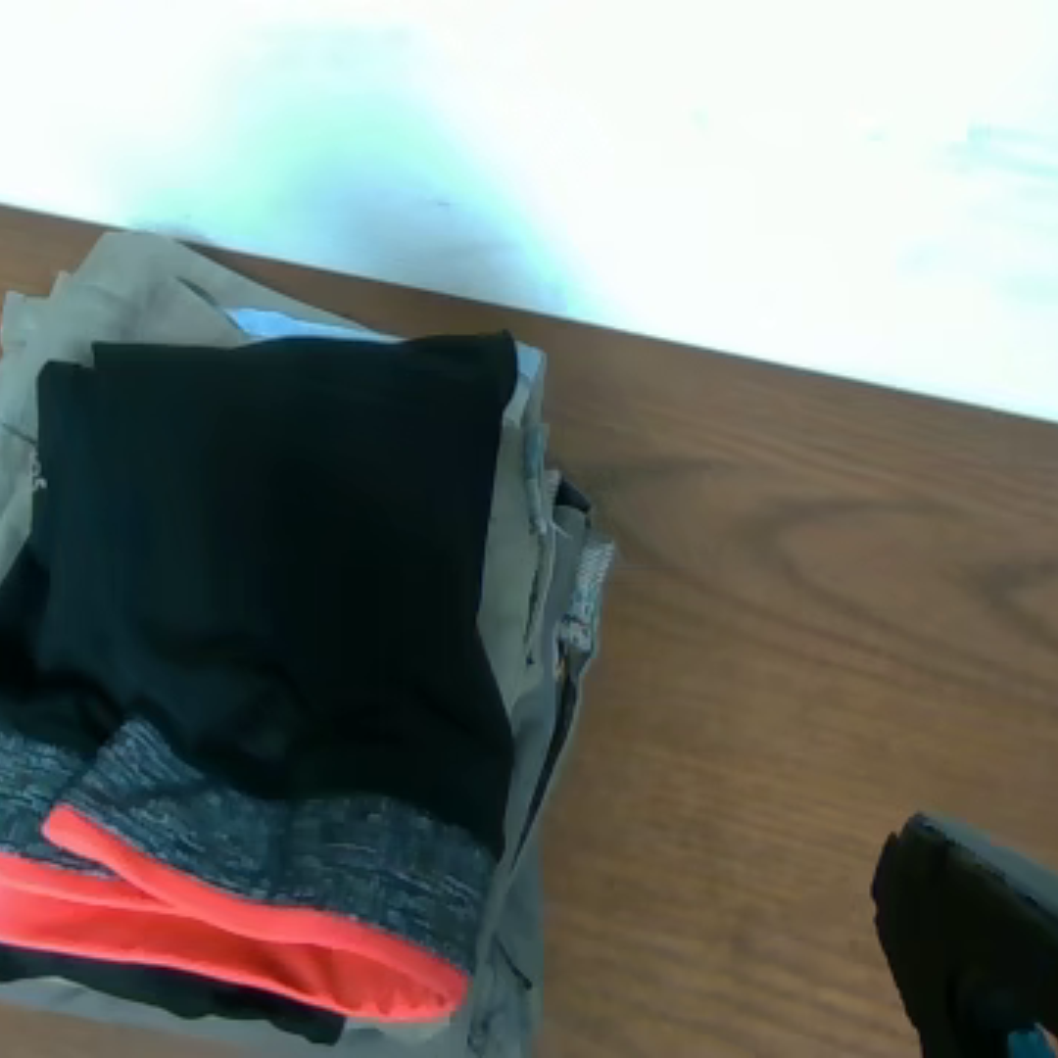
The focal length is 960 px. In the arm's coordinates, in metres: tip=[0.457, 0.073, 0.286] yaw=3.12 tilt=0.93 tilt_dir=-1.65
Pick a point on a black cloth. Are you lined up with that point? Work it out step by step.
Black cloth: pixel (195, 997)
Going straight down, the gripper lands at: (368, 962)
Gap right in the image ≈ -0.053 m
Gap up in the image ≈ -0.009 m
Image right, in the arm's axes = (cos(yaw), sin(yaw)) = (cos(3.12), sin(3.12)) = (-1.000, 0.022)
Image up, in the arm's axes = (-sin(yaw), cos(yaw)) = (-0.022, -1.000)
Move = gap right × image right + gap up × image up = -0.053 × (-1.000, 0.022) + (-0.009) × (-0.022, -1.000) = (0.053, 0.008) m
Target = tip + move = (0.457, 0.073) + (0.053, 0.008) = (0.510, 0.081) m
Length of the move = √(0.053² + 0.008²) = 0.054 m
Lined up (within 0.02 m)? 0.054 ≥ 0.02, so no
